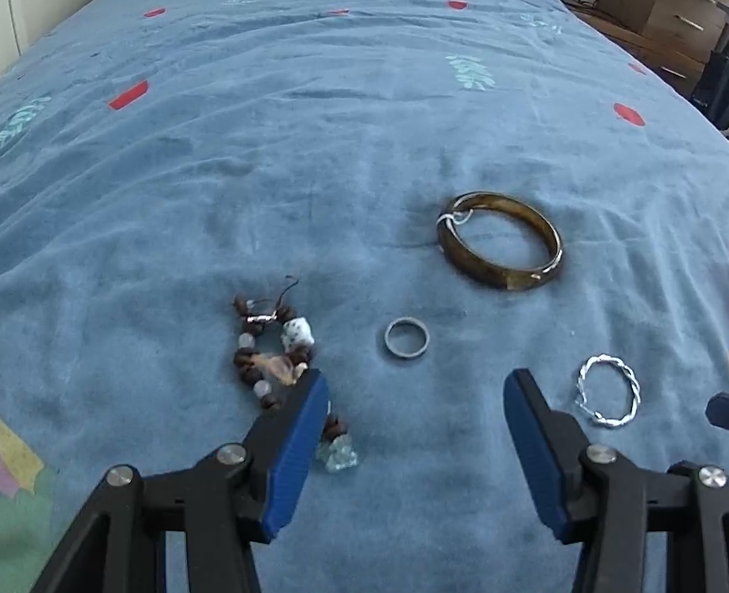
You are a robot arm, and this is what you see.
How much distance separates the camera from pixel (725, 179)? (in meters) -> 0.30 m
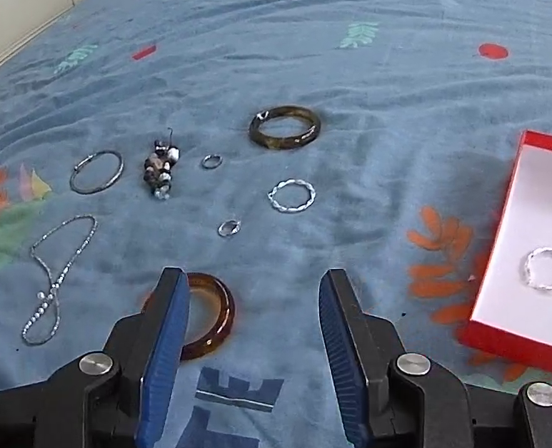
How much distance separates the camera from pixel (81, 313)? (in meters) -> 0.35 m
